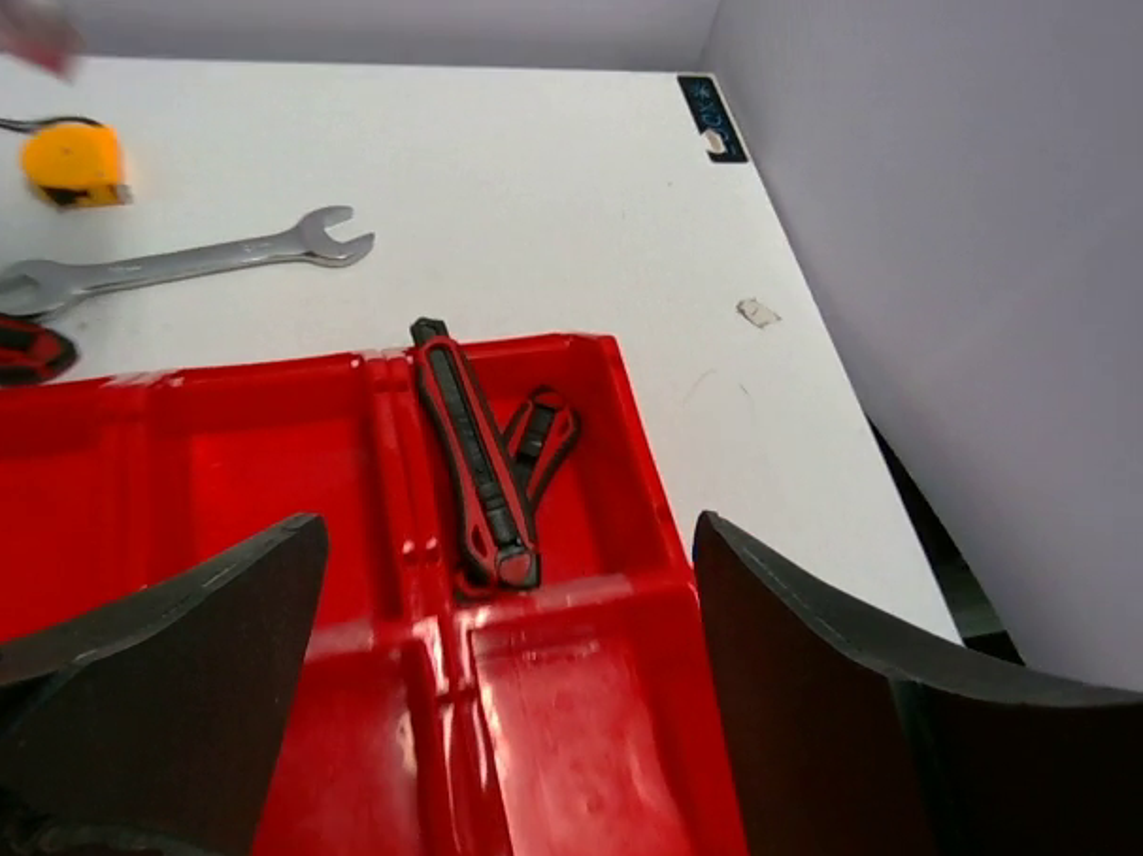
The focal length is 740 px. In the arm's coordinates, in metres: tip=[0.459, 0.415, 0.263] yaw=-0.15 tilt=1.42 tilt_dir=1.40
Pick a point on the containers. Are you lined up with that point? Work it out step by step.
Containers: at (578, 743)
Going straight down, the gripper lands at: (446, 703)
Offset right in the image ~ 0.071 m
Offset up in the image ~ 0.000 m
Image right, in the arm's axes = (cos(yaw), sin(yaw)) = (cos(-0.15), sin(-0.15)) = (0.989, -0.149)
Image up, in the arm's axes = (-sin(yaw), cos(yaw)) = (0.149, 0.989)
Move = offset right * image right + offset up * image up = 0.071 * (0.989, -0.149) + 0.000 * (0.149, 0.989) = (0.070, -0.011) m
New position = tip + move = (0.459, 0.415) + (0.070, -0.011) = (0.529, 0.404) m
Length of the move = sqrt(0.070**2 + (-0.011)**2) = 0.071 m
Lined up (within 0.02 m)? 0.071 >= 0.02, so no
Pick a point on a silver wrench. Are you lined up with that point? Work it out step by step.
Silver wrench: at (180, 266)
Going straight down, the gripper lands at: (446, 703)
Offset right in the image ~ -0.183 m
Offset up in the image ~ 0.271 m
Image right, in the arm's axes = (cos(yaw), sin(yaw)) = (cos(-0.15), sin(-0.15)) = (0.989, -0.149)
Image up, in the arm's axes = (-sin(yaw), cos(yaw)) = (0.149, 0.989)
Move = offset right * image right + offset up * image up = -0.183 * (0.989, -0.149) + 0.271 * (0.149, 0.989) = (-0.141, 0.295) m
New position = tip + move = (0.459, 0.415) + (-0.141, 0.295) = (0.318, 0.710) m
Length of the move = sqrt((-0.141)**2 + 0.295**2) = 0.327 m
Lined up (within 0.02 m)? 0.327 >= 0.02, so no
